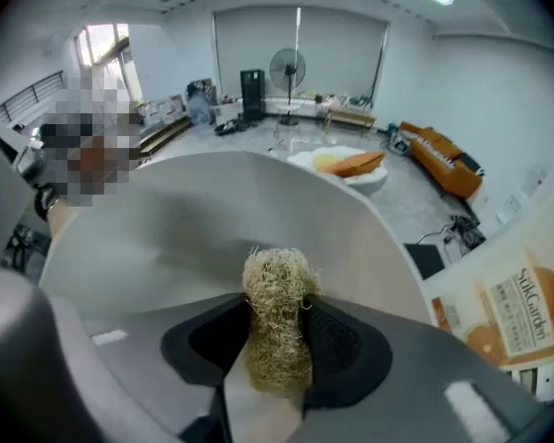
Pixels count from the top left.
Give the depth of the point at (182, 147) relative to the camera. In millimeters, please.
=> Maybe 2088 mm.
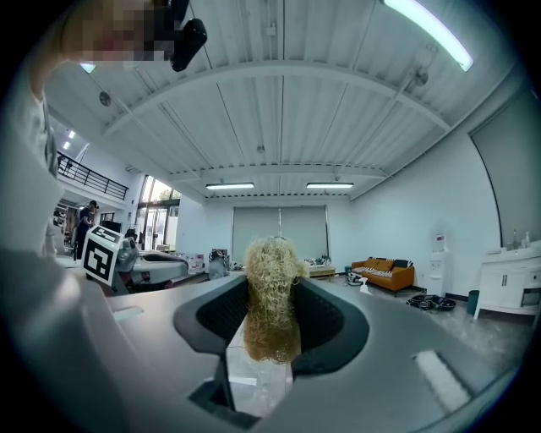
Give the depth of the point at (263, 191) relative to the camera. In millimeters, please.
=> Maybe 4108 mm.
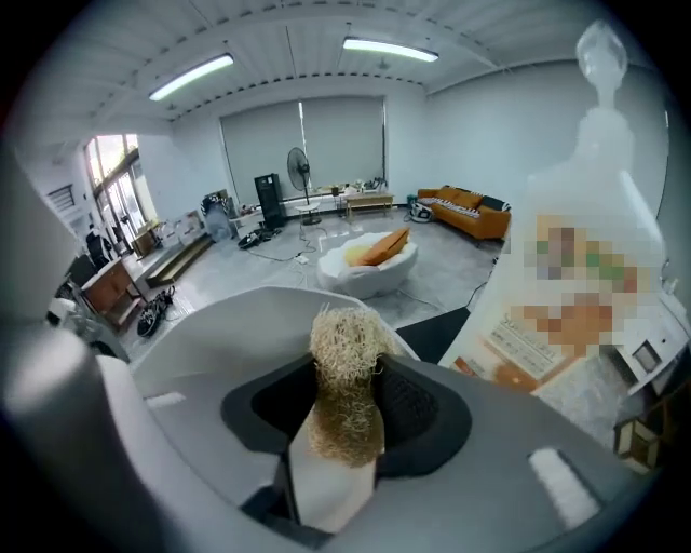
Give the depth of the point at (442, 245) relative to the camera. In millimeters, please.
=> Maybe 2012 mm.
